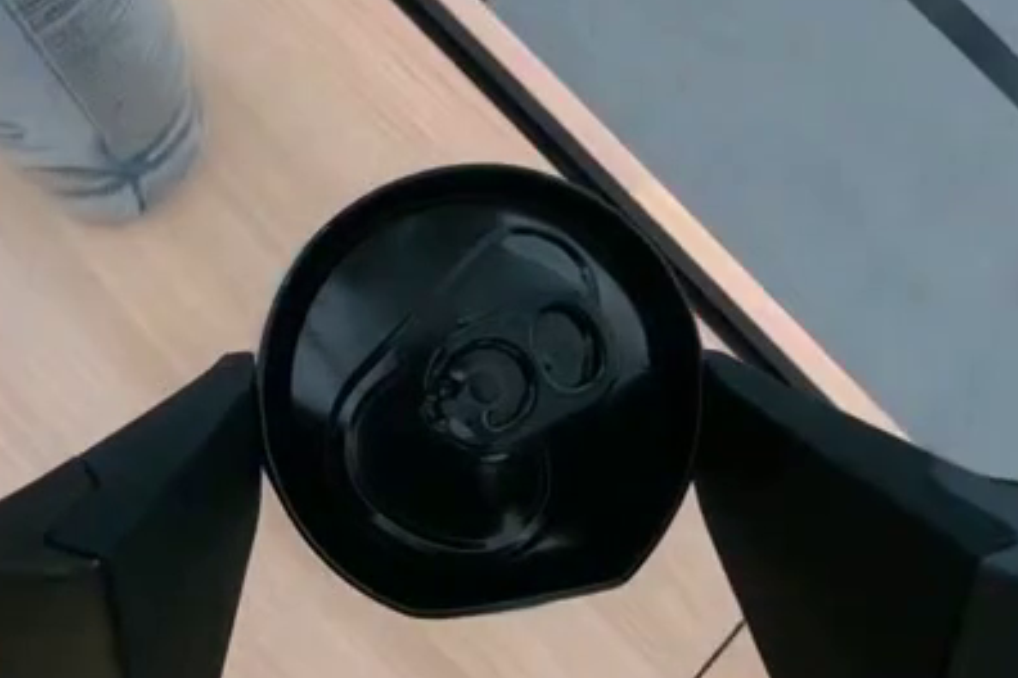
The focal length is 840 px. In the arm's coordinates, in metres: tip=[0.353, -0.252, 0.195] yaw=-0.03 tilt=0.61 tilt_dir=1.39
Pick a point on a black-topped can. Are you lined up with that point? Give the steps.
Black-topped can: pixel (479, 391)
Going straight down, the gripper lands at: (491, 383)
Gap right in the image ≈ -0.003 m
Gap up in the image ≈ -0.001 m
Image right, in the arm's axes = (cos(yaw), sin(yaw)) = (cos(-0.03), sin(-0.03)) = (1.000, -0.030)
Image up, in the arm's axes = (-sin(yaw), cos(yaw)) = (0.030, 1.000)
Move = gap right × image right + gap up × image up = -0.003 × (1.000, -0.030) + (-0.001) × (0.030, 1.000) = (-0.003, -0.001) m
New position = tip + move = (0.353, -0.252) + (-0.003, -0.001) = (0.350, -0.253) m
Length of the move = √((-0.003)² + (-0.001)²) = 0.003 m
Lined up (within 0.02 m)? 0.003 < 0.02, so yes
